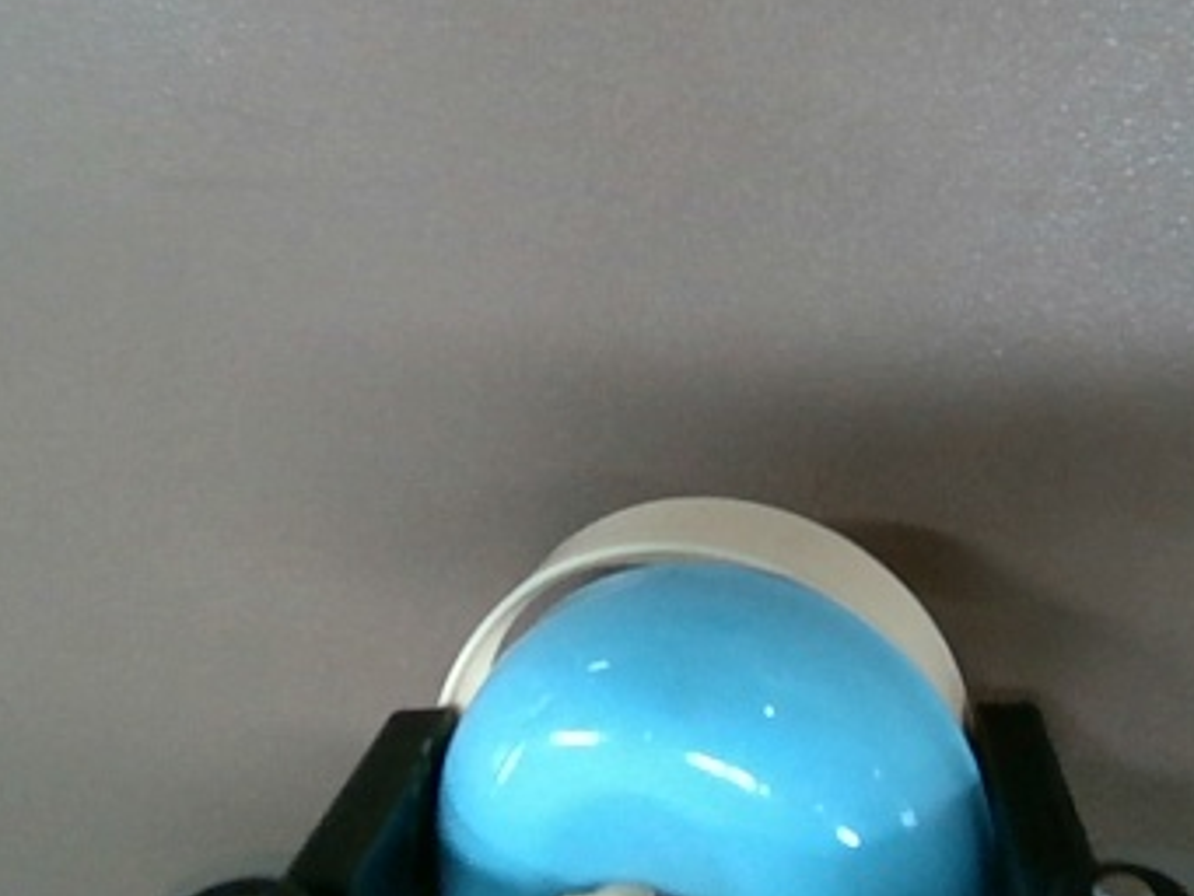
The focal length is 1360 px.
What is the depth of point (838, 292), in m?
0.17
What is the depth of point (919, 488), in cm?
16.4
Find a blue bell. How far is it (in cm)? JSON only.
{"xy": [712, 827], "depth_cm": 11.9}
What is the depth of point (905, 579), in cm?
16.4
